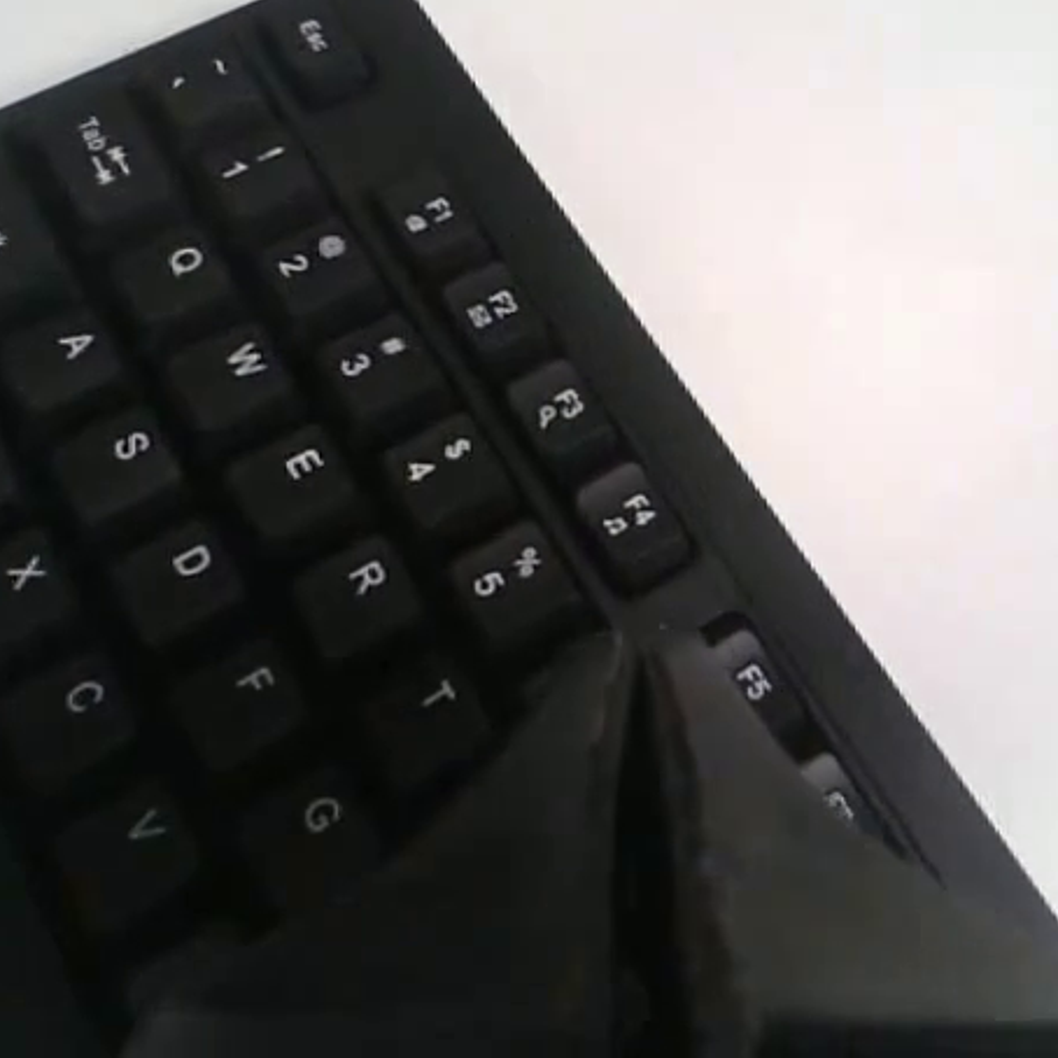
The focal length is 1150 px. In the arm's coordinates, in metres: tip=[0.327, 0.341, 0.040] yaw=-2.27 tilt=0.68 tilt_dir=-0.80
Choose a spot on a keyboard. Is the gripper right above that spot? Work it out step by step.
Keyboard: pixel (283, 429)
Where the gripper would land: (606, 787)
Error right in the picture ≈ -0.047 m
Error up in the picture ≈ 0.049 m
Picture right, in the arm's axes = (cos(yaw), sin(yaw)) = (cos(-2.27), sin(-2.27)) = (-0.644, -0.765)
Picture up, in the arm's axes = (-sin(yaw), cos(yaw)) = (0.765, -0.644)
Move = error right × picture right + error up × picture up = -0.047 × (-0.644, -0.765) + 0.049 × (0.765, -0.644) = (0.068, 0.004) m
Target = tip + move = (0.327, 0.341) + (0.068, 0.004) = (0.395, 0.345) m
Distance to move = √(0.068² + 0.004²) = 0.068 m
Lined up (within 0.02 m)? 0.068 ≥ 0.02, so no
